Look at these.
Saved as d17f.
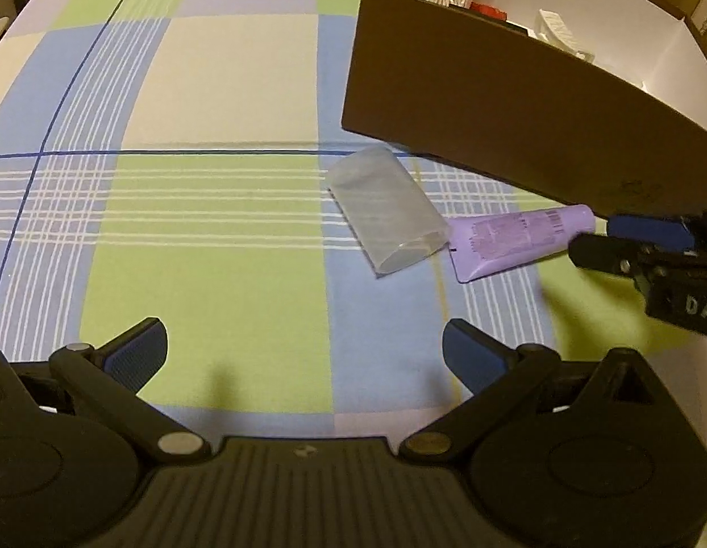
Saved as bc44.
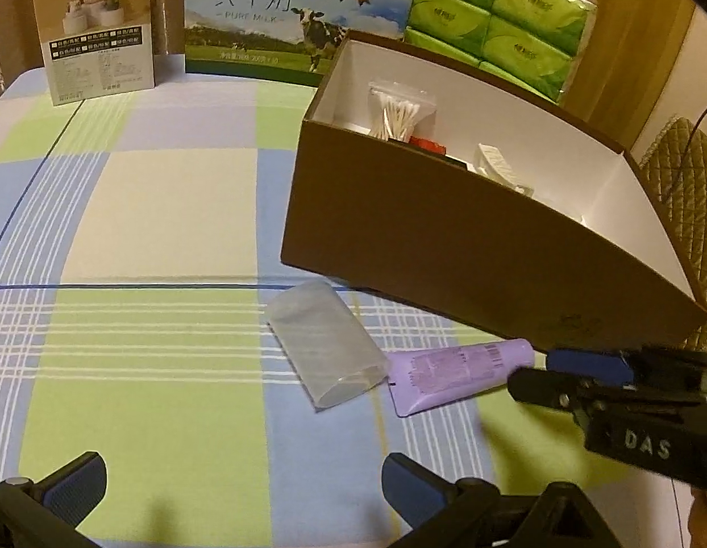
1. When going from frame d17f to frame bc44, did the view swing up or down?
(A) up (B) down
(A) up
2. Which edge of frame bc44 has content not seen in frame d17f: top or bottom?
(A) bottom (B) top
(B) top
